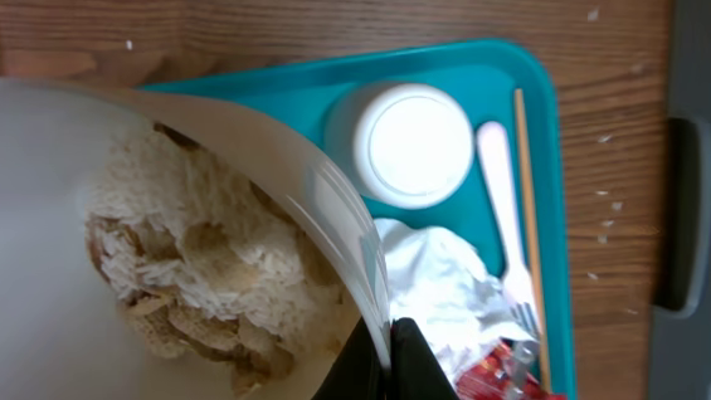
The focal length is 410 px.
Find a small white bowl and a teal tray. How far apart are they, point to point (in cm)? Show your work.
Small white bowl: pixel (399, 131), depth ≈ 17.9 cm
Teal tray: pixel (477, 69), depth ≈ 26.6 cm
Offset in the image plane ≈ 7.5 cm
Depth offset = 26.6 − 17.9 = 8.7 cm
Straight-line distance = √(offset in the image plane² + depth offset²) = √(7.5² + 8.7²) = 11.5 cm
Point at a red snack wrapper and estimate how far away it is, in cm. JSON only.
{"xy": [482, 384], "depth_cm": 29.6}
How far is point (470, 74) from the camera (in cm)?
26.7
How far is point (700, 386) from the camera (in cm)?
30.2
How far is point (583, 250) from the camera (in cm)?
31.5
